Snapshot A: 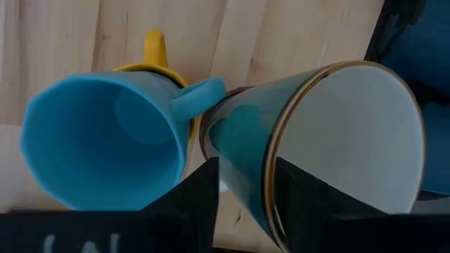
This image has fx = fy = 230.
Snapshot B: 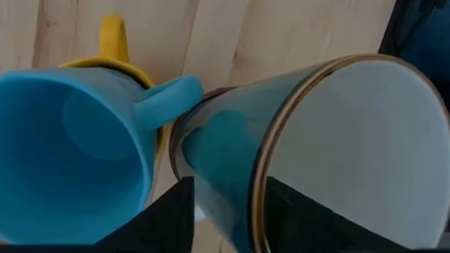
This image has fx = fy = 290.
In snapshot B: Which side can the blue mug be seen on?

Left

